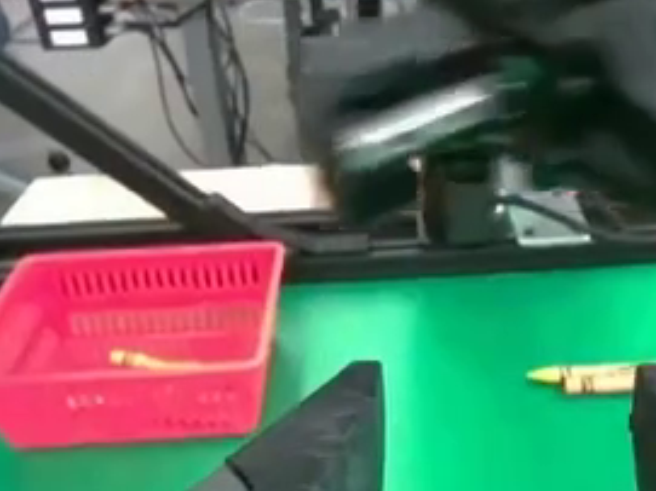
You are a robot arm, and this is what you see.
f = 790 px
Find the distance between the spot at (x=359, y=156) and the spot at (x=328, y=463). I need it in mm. 116 mm
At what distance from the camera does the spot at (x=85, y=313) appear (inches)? I'd estimate 19.6 in.
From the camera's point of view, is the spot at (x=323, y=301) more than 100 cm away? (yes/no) no
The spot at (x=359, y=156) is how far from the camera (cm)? The camera is 18.2 cm from the spot at (x=359, y=156).
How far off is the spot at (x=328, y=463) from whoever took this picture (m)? The depth is 0.074 m.
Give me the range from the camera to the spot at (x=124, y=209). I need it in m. The spot at (x=124, y=209) sits about 0.661 m away.
